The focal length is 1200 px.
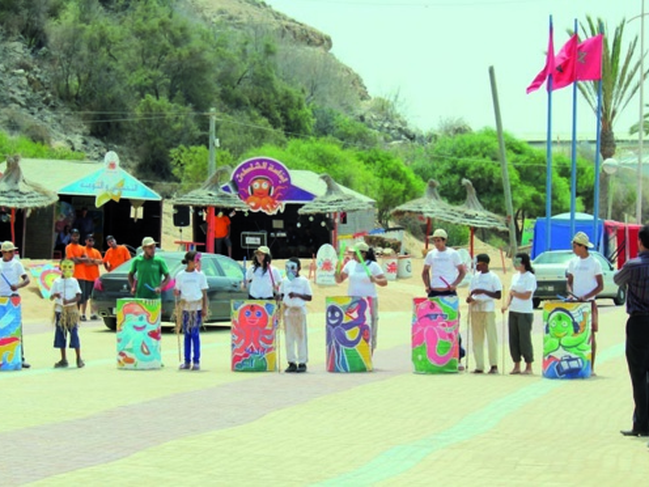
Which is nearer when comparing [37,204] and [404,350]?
[404,350]

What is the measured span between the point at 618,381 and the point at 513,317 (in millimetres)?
1712

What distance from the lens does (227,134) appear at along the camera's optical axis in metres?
72.8

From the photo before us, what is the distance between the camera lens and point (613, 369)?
16.9 meters

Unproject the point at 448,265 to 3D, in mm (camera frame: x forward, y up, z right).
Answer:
(16347, -293, 1679)

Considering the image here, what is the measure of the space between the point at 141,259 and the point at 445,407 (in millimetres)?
6962

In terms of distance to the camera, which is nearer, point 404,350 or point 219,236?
point 404,350

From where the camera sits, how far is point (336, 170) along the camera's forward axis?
6426 cm

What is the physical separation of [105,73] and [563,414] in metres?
64.5

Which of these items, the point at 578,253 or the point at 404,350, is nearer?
the point at 578,253

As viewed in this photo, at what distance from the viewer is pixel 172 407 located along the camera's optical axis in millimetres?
12444

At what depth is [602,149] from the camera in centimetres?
5477

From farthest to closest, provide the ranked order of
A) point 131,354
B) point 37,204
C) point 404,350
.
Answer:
point 37,204
point 404,350
point 131,354

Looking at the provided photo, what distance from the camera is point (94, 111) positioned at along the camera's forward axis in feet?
240

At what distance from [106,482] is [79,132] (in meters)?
64.5

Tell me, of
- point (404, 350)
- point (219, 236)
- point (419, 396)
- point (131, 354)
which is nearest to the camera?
point (419, 396)

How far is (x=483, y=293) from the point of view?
53.8 ft

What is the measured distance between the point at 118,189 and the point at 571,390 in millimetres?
25023

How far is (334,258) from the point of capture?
35.5m

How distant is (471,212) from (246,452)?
112ft

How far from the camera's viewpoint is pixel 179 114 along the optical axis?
70162 mm

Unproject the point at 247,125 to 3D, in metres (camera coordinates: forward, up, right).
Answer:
(76.33, 7.52, -4.86)

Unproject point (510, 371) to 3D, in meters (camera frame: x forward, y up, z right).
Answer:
(16.78, -1.78, 2.60)
